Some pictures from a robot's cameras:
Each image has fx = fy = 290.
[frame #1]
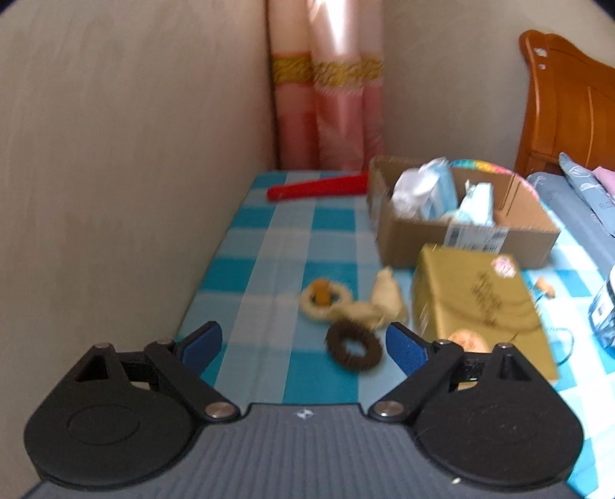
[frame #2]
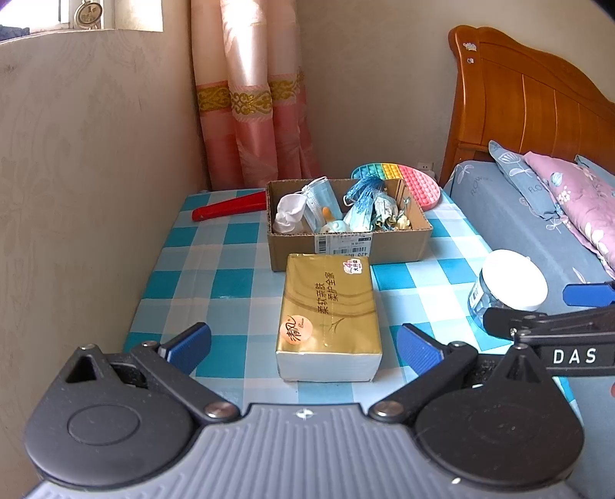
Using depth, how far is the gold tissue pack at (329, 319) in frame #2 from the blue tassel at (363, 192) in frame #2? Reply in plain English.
A straight line from the gold tissue pack at (329, 319) in frame #2 to the blue tassel at (363, 192) in frame #2 would be 250 millimeters long.
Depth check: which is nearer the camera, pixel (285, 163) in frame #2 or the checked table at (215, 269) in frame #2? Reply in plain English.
From the camera's viewpoint, the closer of pixel (285, 163) in frame #2 and the checked table at (215, 269) in frame #2 is the checked table at (215, 269) in frame #2.
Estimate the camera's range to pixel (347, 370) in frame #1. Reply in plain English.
From where the picture was taken, pixel (347, 370) in frame #1 is about 211 millimeters away.
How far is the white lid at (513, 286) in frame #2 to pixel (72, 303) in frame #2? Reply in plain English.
The vector from the white lid at (513, 286) in frame #2 to pixel (72, 303) in frame #2 has a length of 487 millimeters.
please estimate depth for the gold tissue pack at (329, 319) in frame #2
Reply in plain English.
The distance from the camera to the gold tissue pack at (329, 319) in frame #2 is 265 millimeters.
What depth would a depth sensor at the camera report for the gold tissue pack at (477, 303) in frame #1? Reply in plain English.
The gold tissue pack at (477, 303) in frame #1 sits 174 millimeters from the camera.
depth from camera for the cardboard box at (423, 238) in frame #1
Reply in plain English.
The distance from the camera to the cardboard box at (423, 238) in frame #1 is 261 millimeters.
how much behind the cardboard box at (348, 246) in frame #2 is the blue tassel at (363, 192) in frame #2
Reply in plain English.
The depth gap between the cardboard box at (348, 246) in frame #2 and the farther blue tassel at (363, 192) in frame #2 is 67 millimeters.
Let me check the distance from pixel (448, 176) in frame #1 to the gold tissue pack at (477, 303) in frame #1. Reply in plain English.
The vector from pixel (448, 176) in frame #1 to the gold tissue pack at (477, 303) in frame #1 has a length of 200 millimeters.
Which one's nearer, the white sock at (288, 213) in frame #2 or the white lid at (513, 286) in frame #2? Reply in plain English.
When the white sock at (288, 213) in frame #2 and the white lid at (513, 286) in frame #2 are compared by distance to the camera, the closer is the white lid.
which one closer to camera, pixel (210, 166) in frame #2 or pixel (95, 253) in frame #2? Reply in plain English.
For pixel (210, 166) in frame #2 versus pixel (95, 253) in frame #2, closer to the camera is pixel (95, 253) in frame #2.
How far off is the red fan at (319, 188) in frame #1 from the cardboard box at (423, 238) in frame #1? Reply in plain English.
The 3D distance between the cardboard box at (423, 238) in frame #1 and the red fan at (319, 188) in frame #1 comes to 204 millimeters.
